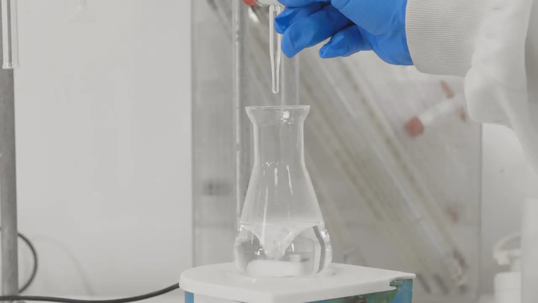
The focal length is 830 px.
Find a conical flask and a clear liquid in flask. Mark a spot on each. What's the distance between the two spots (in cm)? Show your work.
Conical flask: at (280, 201), depth: about 69.4 cm
Clear liquid in flask: at (282, 249), depth: about 67.7 cm
Offset in the image plane: about 3.8 cm
Depth offset = 69.4 - 67.7 = 1.7 cm
Total distance = sqrt(offset in the image plane^2 + depth offset^2) = sqrt(3.8^2 + 1.7^2) = 4.2 cm
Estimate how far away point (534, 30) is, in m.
0.546
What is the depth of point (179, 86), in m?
0.950
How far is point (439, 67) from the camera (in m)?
0.620
